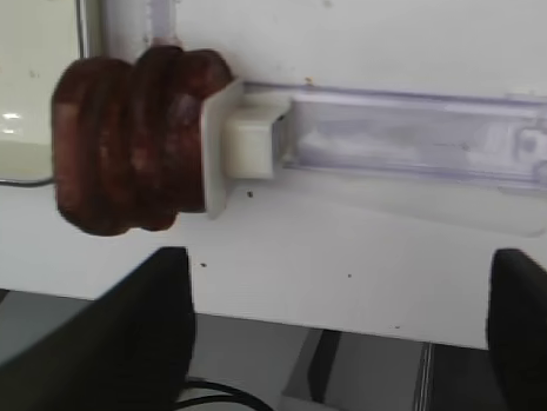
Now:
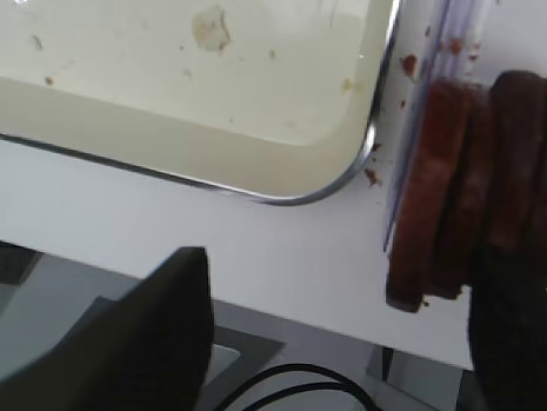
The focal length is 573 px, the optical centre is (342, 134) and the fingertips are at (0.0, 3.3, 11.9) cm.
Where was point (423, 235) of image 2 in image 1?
[67, 162]
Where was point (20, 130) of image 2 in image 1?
out of view
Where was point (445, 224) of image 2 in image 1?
[92, 155]
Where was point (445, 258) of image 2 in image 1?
[106, 184]
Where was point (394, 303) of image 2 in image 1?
[77, 225]
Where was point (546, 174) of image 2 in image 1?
[167, 111]
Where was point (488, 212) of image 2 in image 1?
[126, 142]
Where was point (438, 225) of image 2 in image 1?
[85, 156]
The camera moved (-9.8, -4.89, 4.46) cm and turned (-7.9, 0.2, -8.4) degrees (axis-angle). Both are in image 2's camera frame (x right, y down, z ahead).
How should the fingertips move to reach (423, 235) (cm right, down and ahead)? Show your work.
Same point in image 1: (67, 162)
Lens distortion: small
Corrected for the turn = (67, 162) rotated by (7.9, -0.2, 8.4) degrees = (67, 42)
Disparity in x = 67 - 423 = -356 px
Pixels from centre = 67 - 342 = -275 px
Depth = (focal length * move right - pixels from centre * move ahead) / disparity = (573 * (-9.8) - (-275) * 4.46) / (-356) = (-5615.4 - (-1226.5)) / (-356) = -4388.9 / (-356) = 12.3 cm
Right of the camera = (x - centre x) * depth / focal length = (423 - 342) * 12.3 / 573 = 1.7 cm
Down from the camera = (y - centre y) * depth / focal length = (235 - 134) * 12.3 / 573 = 2.2 cm
From the fingertips = (right, down, depth) - fingertips = (1.7, 2.2, 12.3) - (0.0, 3.3, 11.9) = (1.7, -1.1, 0.4) cm
Between the fingers? maybe
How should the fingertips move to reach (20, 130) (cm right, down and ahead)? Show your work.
Same point in image 1: out of view, so can't triangulate
Estimated depth: about 18.4 cm
Right of the camera = (x - centre x) * depth / focal length = (20 - 342) * 18.4 / 573 = -10.3 cm
Down from the camera = (y - centre y) * depth / focal length = (130 - 134) * 18.4 / 573 = -0.1 cm
From the fingertips = (right, down, depth) - fingertips = (-10.3, -0.1, 18.4) - (0.0, 3.3, 11.9) = (-10.3, -3.4, 6.5) cm
Between the fingers? no
